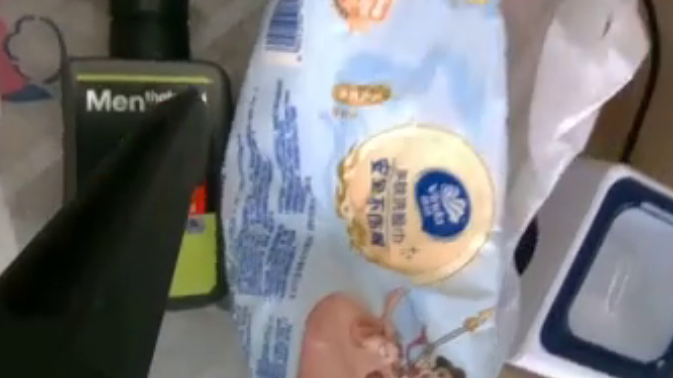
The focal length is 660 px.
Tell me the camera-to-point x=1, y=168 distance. 27.6 centimeters
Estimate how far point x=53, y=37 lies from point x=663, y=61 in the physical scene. 30.2 centimeters
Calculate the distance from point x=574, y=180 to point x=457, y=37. 11.0 centimeters
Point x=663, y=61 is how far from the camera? 34.7 centimeters
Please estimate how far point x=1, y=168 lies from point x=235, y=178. 9.6 centimeters
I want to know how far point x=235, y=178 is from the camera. 25.6 centimeters
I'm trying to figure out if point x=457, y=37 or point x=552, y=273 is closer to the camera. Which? point x=457, y=37
